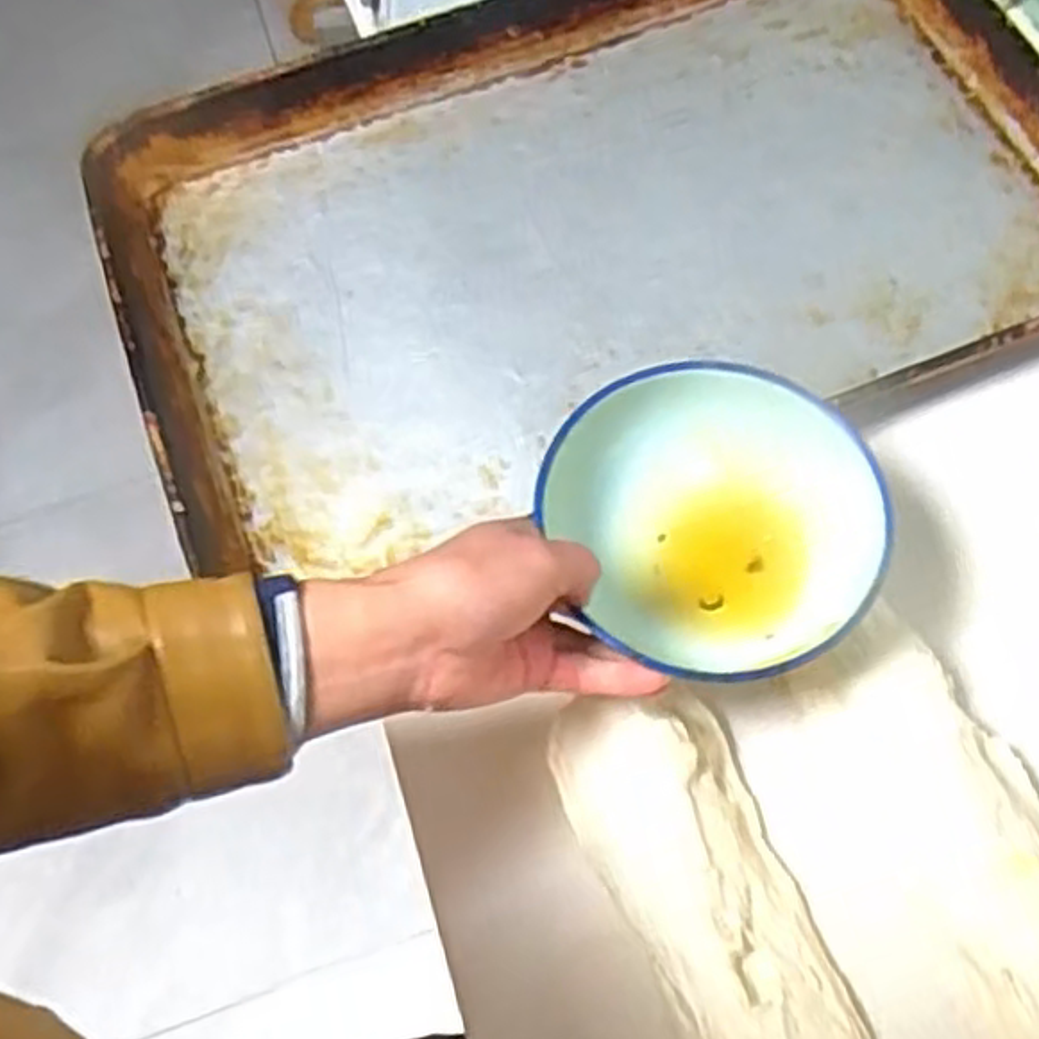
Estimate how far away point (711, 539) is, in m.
0.487
